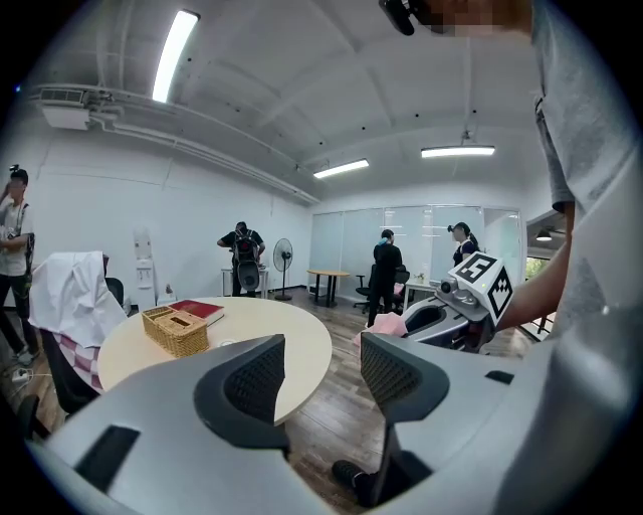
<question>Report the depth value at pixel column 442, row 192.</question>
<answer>The camera depth at pixel column 442, row 192 is 2.75 meters.</answer>
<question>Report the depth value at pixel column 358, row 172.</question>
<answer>From the lens, pixel column 358, row 172 is about 3.94 meters away.</answer>
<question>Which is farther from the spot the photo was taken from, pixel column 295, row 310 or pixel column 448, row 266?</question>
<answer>Depth comparison of pixel column 295, row 310 and pixel column 448, row 266: the farther is pixel column 448, row 266.</answer>
